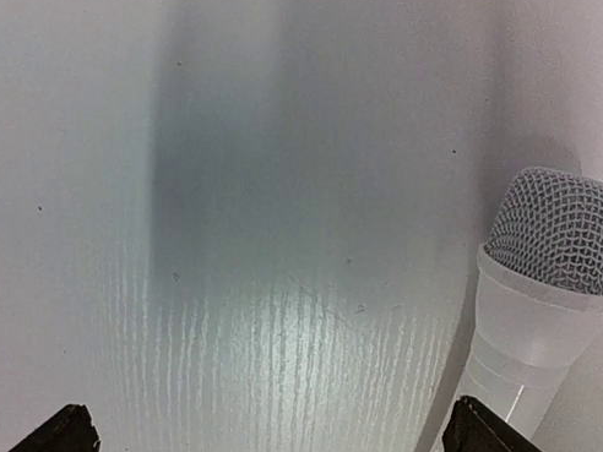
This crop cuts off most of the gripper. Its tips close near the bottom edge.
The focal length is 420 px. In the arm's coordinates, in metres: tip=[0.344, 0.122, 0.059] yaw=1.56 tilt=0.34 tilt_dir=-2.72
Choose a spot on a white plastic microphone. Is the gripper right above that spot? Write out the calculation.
White plastic microphone: at (550, 260)
Going straight down, the gripper lands at: (292, 331)
Offset right in the image ≈ 0.079 m
Offset up in the image ≈ 0.038 m
Image right, in the arm's axes = (cos(yaw), sin(yaw)) = (cos(1.56), sin(1.56)) = (0.011, 1.000)
Image up, in the arm's axes = (-sin(yaw), cos(yaw)) = (-1.000, 0.011)
Move = offset right · image right + offset up · image up = 0.079 · (0.011, 1.000) + 0.038 · (-1.000, 0.011) = (-0.037, 0.079) m
New position = tip + move = (0.344, 0.122) + (-0.037, 0.079) = (0.307, 0.201) m
Length of the move = √((-0.037)² + 0.079²) = 0.087 m
Lined up (within 0.02 m)? 0.087 ≥ 0.02, so no
